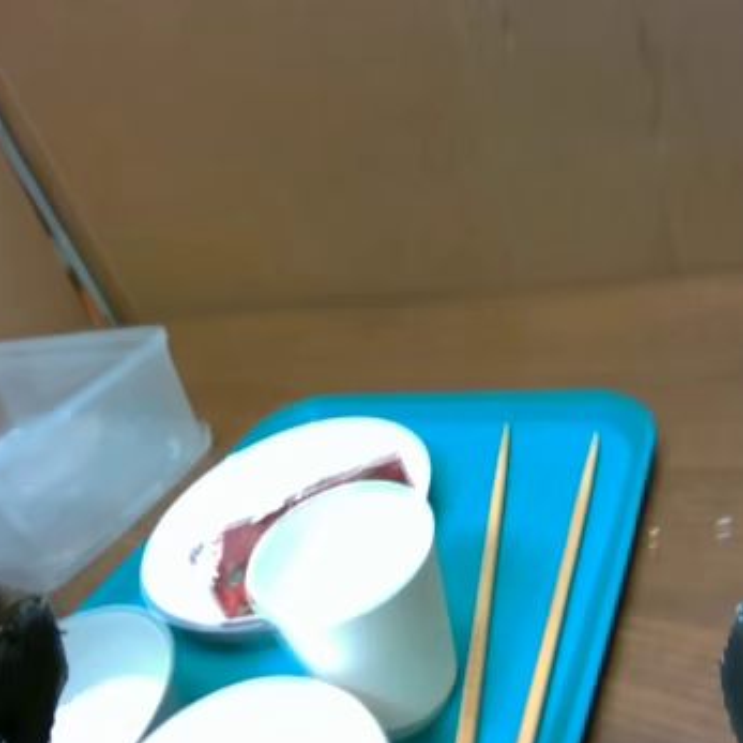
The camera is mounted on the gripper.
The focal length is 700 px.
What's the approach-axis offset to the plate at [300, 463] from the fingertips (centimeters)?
roughly 34.7 cm
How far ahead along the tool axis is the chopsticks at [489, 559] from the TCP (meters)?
roughly 0.215 m
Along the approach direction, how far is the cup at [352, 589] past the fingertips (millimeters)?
roughly 142 mm
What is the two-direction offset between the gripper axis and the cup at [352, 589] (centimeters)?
left by 1.6 cm, down by 11.5 cm
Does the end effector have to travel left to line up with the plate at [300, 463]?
yes
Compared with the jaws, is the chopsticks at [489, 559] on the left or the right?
right
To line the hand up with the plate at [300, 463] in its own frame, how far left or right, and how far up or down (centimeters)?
left by 6.5 cm, down by 18.2 cm
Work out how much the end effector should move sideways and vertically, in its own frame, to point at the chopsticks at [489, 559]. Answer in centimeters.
right by 4.9 cm, down by 15.9 cm
